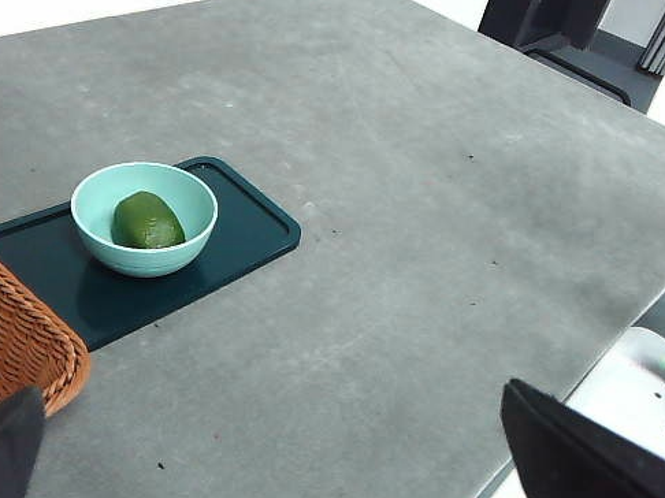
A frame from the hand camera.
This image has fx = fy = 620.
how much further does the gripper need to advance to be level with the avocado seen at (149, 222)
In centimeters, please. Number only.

40.4

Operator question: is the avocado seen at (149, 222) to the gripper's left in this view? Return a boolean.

true

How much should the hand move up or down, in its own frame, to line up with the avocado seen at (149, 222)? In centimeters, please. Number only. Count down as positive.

9.3

